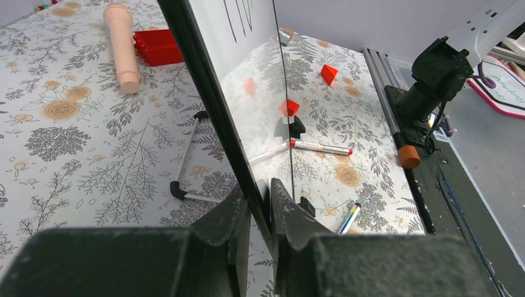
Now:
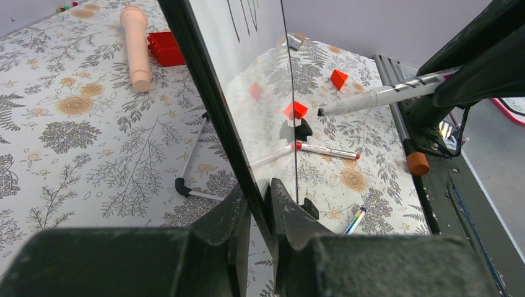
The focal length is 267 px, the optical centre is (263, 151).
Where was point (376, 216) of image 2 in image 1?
[370, 210]
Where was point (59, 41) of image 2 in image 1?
[40, 42]
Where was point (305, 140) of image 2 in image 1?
[298, 138]
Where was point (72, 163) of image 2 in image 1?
[62, 171]
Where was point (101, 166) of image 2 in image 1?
[92, 172]
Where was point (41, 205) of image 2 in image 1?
[31, 216]
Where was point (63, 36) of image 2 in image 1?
[44, 37]
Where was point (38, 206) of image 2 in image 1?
[28, 218]
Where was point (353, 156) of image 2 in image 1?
[346, 151]
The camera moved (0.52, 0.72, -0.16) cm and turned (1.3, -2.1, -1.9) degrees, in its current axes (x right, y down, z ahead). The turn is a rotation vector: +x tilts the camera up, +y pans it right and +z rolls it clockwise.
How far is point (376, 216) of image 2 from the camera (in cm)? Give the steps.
Same point in image 1: (370, 210)
Lens distortion: small
Corrected for the turn = (370, 210) rotated by (-1.3, 2.1, 1.9) degrees = (380, 221)
Shift in y = 221 - 216 = 5 px, too small to triangulate
Depth: about 36.4 cm
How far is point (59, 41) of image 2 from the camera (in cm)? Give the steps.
Same point in image 1: (40, 42)
Lens distortion: small
Corrected for the turn = (40, 42) rotated by (-1.3, 2.1, 1.9) degrees = (61, 45)
Shift in y = 45 - 41 = 4 px, too small to triangulate
Depth: about 45.2 cm
